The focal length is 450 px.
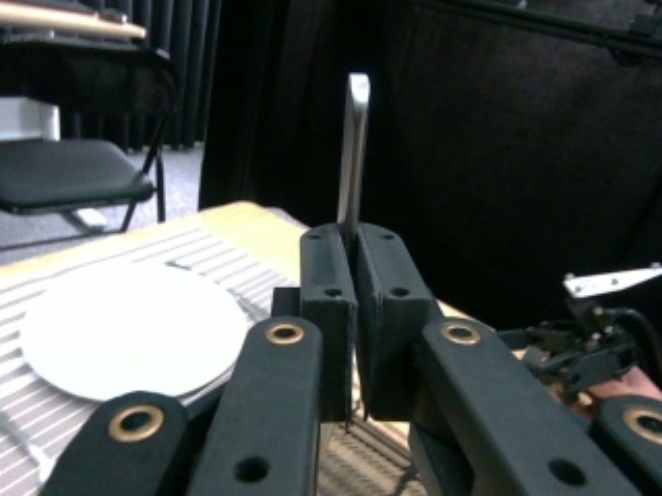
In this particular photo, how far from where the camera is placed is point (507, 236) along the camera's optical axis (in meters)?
1.288

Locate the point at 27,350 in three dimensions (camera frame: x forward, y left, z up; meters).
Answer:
(0.357, 0.254, -0.086)

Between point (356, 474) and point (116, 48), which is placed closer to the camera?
point (356, 474)

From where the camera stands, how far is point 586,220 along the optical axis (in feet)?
3.864

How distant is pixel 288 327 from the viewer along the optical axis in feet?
0.239

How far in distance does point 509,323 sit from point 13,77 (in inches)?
54.03

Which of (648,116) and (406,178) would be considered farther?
(406,178)

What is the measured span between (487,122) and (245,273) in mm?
941

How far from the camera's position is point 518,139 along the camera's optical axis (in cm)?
122.1

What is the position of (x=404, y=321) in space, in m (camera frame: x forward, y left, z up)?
(0.079, -0.013, -0.013)

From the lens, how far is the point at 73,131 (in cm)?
192.5

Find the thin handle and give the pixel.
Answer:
(354,156)

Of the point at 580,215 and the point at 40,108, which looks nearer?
the point at 580,215

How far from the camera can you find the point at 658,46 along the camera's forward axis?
1.020 metres

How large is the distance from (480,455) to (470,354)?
17 mm

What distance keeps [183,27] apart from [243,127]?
1.029 metres

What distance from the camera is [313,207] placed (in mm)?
1622

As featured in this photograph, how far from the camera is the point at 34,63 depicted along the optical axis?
837 mm
